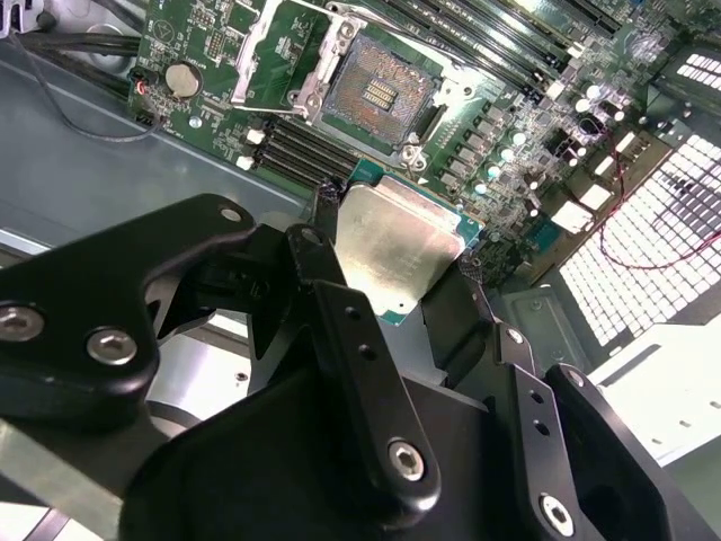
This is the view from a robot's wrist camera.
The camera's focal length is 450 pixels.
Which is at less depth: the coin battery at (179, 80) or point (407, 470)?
point (407, 470)
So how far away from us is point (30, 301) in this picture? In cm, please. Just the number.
6.3
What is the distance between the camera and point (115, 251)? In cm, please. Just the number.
7.9
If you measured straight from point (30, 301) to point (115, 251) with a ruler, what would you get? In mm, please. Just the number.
18
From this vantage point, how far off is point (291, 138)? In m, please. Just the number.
0.298
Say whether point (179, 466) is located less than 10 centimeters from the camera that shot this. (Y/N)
Y
